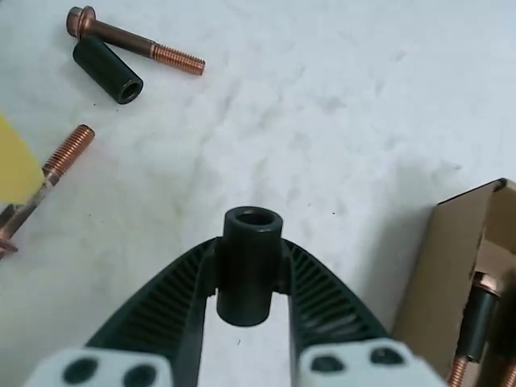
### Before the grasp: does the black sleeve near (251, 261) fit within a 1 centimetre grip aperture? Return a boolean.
False

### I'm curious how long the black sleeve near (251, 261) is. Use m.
0.042 metres

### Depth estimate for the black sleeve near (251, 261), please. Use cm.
12.0 centimetres

